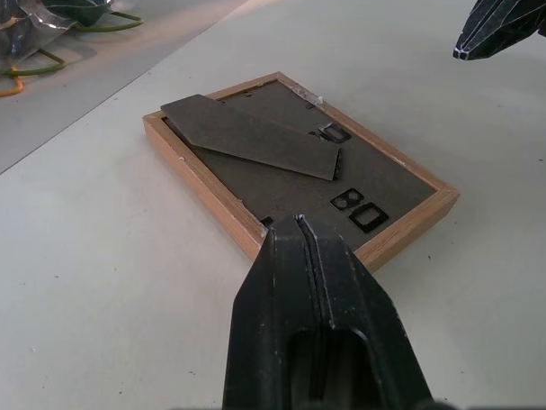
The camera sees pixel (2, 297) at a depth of 17 cm.
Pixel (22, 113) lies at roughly 26 cm from the camera.
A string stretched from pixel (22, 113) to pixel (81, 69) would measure 7 cm.
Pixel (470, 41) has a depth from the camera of 18 cm.
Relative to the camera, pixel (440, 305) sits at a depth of 18 cm.
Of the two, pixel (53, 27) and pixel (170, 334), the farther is pixel (53, 27).
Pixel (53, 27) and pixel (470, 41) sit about 33 cm from each other.
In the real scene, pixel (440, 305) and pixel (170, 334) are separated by 14 cm, point to point.
